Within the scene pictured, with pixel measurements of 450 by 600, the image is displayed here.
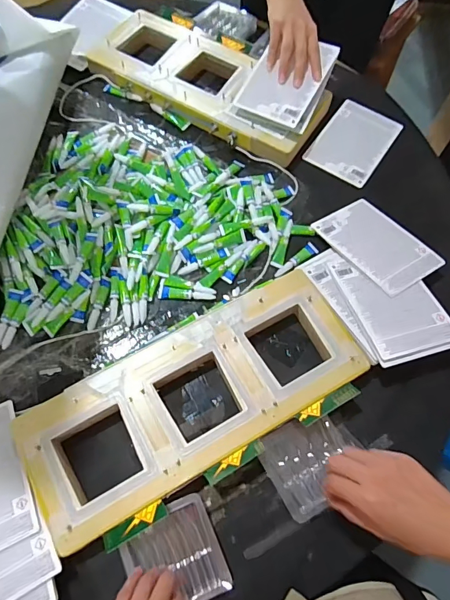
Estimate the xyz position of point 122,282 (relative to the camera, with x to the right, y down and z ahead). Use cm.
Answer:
(-14.7, -2.5, 59.4)

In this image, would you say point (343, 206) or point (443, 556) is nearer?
point (443, 556)

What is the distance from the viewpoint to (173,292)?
0.611 meters

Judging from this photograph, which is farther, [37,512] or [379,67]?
[379,67]

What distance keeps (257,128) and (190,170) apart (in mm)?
133

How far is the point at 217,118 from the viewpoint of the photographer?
710 mm

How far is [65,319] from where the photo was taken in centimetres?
58.2

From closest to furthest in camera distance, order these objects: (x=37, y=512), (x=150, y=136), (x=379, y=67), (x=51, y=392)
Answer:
(x=37, y=512)
(x=51, y=392)
(x=150, y=136)
(x=379, y=67)

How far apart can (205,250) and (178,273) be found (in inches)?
2.08

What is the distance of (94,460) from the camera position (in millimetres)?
519

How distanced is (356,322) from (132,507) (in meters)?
0.359

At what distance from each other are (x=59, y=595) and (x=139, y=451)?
0.171 metres

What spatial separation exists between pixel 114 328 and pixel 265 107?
0.432 m

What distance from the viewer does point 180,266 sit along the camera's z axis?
2.041 feet

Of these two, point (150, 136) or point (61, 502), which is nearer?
point (61, 502)

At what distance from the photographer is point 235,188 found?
2.184 ft

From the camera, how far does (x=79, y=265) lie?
590mm

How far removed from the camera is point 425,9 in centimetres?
197.5

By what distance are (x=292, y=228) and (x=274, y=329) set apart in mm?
169

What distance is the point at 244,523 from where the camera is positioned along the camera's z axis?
49.6 centimetres

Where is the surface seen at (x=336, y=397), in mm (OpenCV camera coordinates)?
(139, 121, 516)

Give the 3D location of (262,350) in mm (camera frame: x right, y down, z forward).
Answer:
(53, 71, 589)

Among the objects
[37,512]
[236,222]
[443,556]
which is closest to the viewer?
[443,556]
